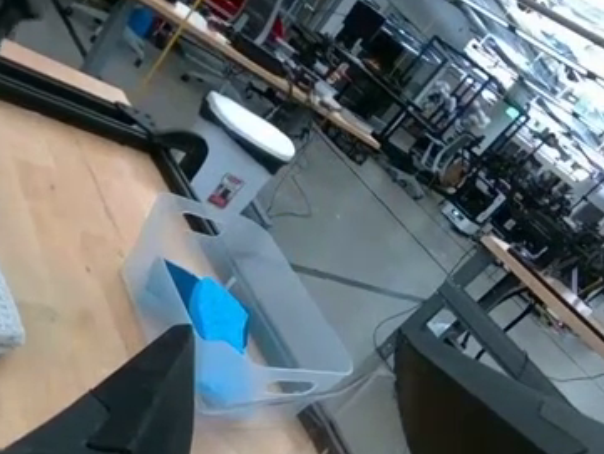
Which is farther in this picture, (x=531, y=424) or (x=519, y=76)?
(x=519, y=76)

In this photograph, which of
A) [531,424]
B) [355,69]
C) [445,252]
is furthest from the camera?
[355,69]

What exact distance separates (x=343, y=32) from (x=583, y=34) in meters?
2.125

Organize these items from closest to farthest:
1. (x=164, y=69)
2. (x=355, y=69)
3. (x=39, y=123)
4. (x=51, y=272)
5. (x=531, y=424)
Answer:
(x=531, y=424) < (x=51, y=272) < (x=39, y=123) < (x=164, y=69) < (x=355, y=69)

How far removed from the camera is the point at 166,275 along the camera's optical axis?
1.404 ft

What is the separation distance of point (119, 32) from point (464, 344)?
2358 millimetres

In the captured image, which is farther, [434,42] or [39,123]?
[434,42]

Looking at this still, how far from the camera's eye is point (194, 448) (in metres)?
0.373

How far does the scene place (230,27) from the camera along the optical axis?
2.689 metres

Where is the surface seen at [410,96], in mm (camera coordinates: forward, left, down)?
(5699, -1076, -1312)

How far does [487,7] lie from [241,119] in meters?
4.232

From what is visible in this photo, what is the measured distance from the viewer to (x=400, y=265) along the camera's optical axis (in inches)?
172.92

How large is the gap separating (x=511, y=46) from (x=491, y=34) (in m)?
0.223

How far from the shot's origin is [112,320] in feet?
1.382

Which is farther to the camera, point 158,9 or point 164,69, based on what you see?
point 164,69

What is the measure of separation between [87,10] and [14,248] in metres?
4.247

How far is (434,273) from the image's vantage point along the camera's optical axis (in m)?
4.811

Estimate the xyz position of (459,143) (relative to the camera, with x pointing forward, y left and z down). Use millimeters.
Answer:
(5597, -1533, -819)

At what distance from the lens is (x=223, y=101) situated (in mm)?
2295

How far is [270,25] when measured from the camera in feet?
14.243

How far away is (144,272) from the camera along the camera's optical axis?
45.8 centimetres

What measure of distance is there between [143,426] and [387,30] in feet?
19.256

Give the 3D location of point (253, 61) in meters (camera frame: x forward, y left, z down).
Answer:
(2.552, 0.234, -0.767)
